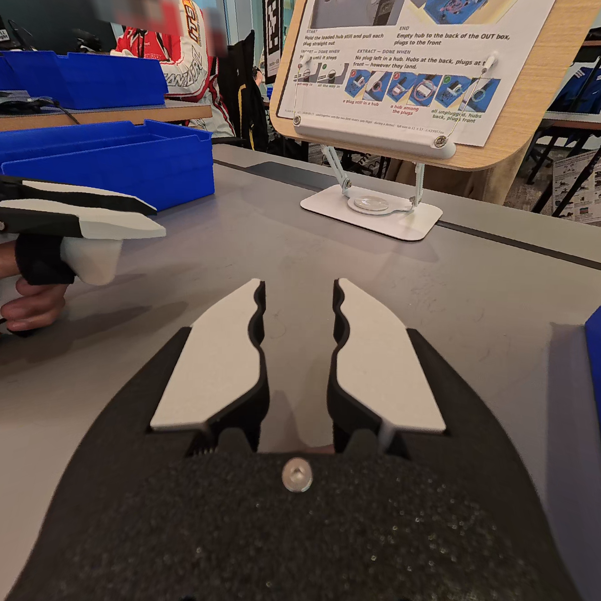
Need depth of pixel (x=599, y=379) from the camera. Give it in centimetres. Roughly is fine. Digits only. 20
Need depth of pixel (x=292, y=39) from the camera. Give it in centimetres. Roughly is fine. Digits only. 36
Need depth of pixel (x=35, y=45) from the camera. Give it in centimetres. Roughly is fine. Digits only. 244
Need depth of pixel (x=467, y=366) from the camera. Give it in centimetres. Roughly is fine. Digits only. 21
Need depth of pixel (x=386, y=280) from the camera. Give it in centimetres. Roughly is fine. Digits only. 30
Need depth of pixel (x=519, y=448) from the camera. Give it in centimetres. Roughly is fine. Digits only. 17
